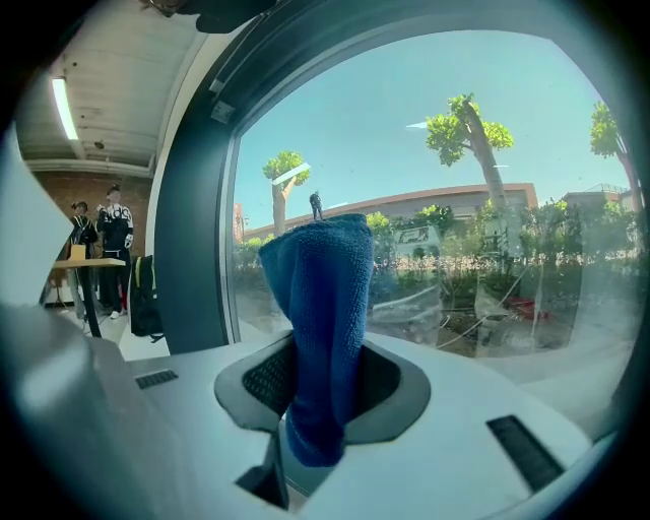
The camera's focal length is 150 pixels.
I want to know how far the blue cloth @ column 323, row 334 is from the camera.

The camera is separated from the blue cloth @ column 323, row 334 by 7.4 centimetres.

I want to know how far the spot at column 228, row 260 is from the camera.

The camera is separated from the spot at column 228, row 260 by 27.4 centimetres.

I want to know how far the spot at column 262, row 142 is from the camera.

The camera is separated from the spot at column 262, row 142 by 24.2 centimetres.

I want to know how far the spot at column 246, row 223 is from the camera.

The camera is separated from the spot at column 246, row 223 by 26.5 centimetres.

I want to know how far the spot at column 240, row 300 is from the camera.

The camera is separated from the spot at column 240, row 300 by 28.2 centimetres.

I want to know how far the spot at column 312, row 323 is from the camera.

The camera is separated from the spot at column 312, row 323 by 7.5 centimetres.

